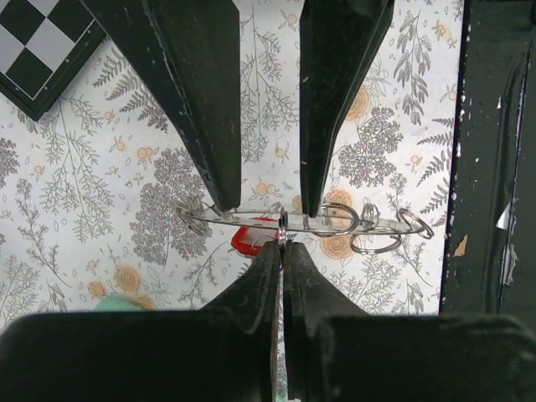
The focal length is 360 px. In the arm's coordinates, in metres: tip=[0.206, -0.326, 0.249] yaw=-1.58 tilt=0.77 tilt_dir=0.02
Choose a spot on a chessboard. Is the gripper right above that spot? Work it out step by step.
Chessboard: pixel (28, 41)
Spot straight below the gripper: (298, 200)
Gap right in the picture ~ -0.262 m
Gap up in the picture ~ 0.159 m
Picture right, in the arm's axes = (cos(yaw), sin(yaw)) = (cos(-1.58), sin(-1.58)) = (-0.009, -1.000)
Picture up, in the arm's axes = (-sin(yaw), cos(yaw)) = (1.000, -0.009)
Move = gap right * picture right + gap up * picture up = -0.262 * (-0.009, -1.000) + 0.159 * (1.000, -0.009) = (0.161, 0.261) m
Target = tip + move = (0.206, -0.326) + (0.161, 0.261) = (0.367, -0.065) m
Length of the move = sqrt(0.161**2 + 0.261**2) = 0.307 m
Lined up (within 0.02 m)? 0.307 >= 0.02, so no
